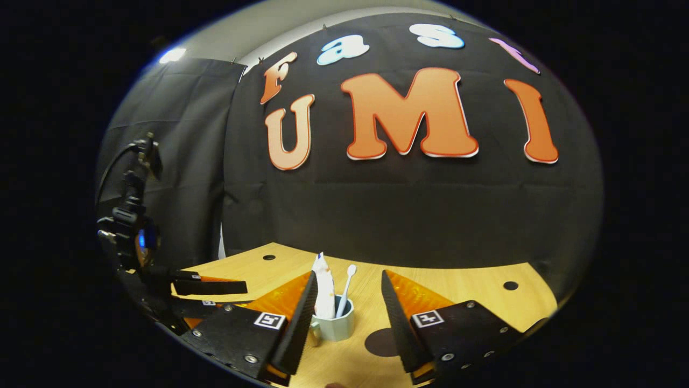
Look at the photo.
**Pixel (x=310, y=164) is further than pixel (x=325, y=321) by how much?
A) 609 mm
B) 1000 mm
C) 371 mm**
C

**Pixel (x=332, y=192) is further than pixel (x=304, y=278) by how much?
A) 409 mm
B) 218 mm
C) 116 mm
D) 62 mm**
A

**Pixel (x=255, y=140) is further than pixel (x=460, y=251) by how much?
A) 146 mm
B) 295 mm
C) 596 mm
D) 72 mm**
B

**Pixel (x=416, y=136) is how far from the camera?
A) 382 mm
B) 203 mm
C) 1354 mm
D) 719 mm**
A

